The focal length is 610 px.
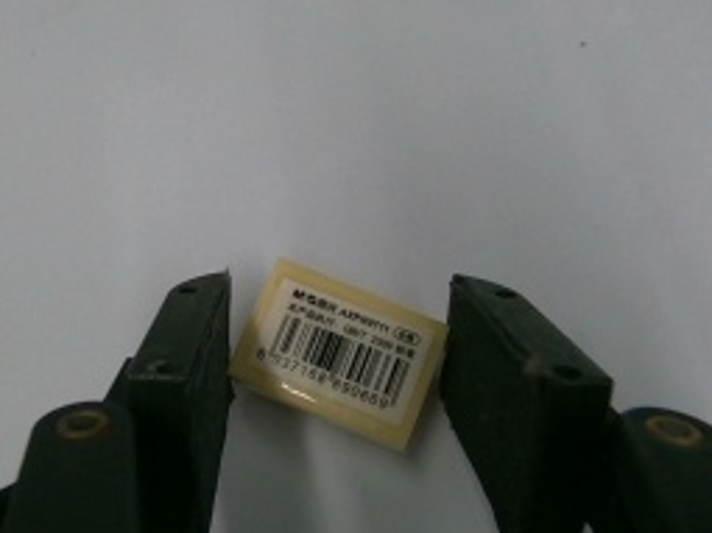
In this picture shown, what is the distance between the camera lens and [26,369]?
11.0 cm

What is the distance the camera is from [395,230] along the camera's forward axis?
12.4 cm

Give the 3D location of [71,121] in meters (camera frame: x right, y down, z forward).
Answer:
(-0.062, -0.032, 0.126)

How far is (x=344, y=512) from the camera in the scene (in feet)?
0.353

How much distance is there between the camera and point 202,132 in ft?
0.418

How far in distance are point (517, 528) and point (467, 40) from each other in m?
0.105

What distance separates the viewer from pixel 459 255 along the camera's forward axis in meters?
0.123

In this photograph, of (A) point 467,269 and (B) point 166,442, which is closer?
(B) point 166,442

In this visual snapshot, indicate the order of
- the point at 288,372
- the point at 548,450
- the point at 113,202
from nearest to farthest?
the point at 548,450 < the point at 288,372 < the point at 113,202

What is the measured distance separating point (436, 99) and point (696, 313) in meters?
0.066

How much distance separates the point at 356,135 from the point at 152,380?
0.079 meters

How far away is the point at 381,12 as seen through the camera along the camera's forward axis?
5.47 inches

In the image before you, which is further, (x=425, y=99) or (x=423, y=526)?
(x=425, y=99)

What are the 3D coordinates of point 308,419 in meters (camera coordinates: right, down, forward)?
(-0.009, 0.028, 0.112)

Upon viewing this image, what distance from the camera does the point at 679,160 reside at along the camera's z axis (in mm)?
132

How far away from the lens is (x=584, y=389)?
0.064 metres

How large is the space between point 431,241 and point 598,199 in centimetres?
3.5

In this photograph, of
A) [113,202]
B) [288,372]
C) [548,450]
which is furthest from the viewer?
[113,202]

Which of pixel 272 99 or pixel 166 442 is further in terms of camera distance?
pixel 272 99

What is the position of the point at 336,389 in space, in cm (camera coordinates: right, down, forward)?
(-0.3, 2.0, 10.1)

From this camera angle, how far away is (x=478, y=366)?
0.268 feet

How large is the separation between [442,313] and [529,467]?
0.056m
